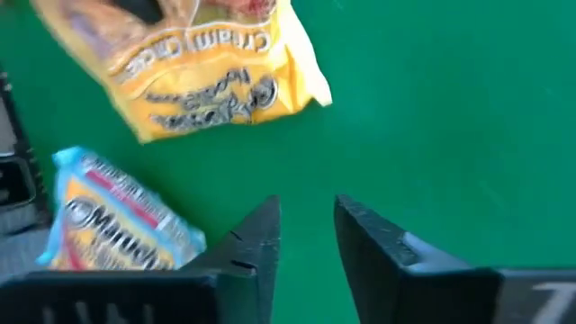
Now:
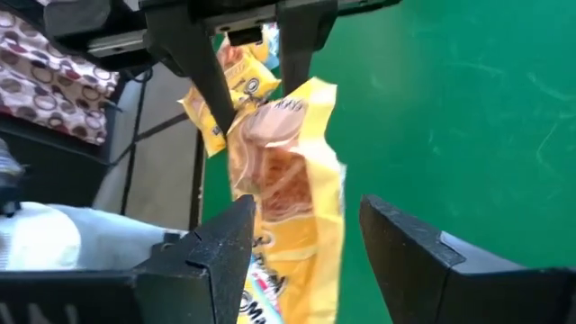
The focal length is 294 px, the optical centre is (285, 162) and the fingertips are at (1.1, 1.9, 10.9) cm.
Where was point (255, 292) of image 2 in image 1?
[97, 196]
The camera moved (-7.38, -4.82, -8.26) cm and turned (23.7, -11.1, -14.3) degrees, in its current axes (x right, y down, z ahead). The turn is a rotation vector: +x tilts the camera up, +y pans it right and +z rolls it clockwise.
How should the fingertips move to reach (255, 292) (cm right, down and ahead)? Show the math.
Same point in image 1: (97, 196)
Lens distortion: small
Without the rotation = (97, 196) rotated by (-23.7, 11.1, 14.3) degrees = (137, 277)
Parallax in x = 137 − 255 = -118 px
Pixels from centre = 137 − 285 = -148 px
Depth = (focal length × move right − pixels from centre × move ahead) ÷ parallax = (294 × (-7.38) − (-148) × (-8.26)) ÷ (-118) = (-2169.72 − 1222.48) ÷ (-118) = -3392.2 ÷ (-118) = 28.7 cm
Right of the camera ≈ -3.0 cm
Down from the camera ≈ 12.9 cm
From the fingertips = (right, down, depth) − fingertips = (-3.0, 12.9, 28.7) − (1.1, 1.9, 10.9) = (-4.1, 11.0, 17.8) cm
Would the fingertips close on that exact spot? no
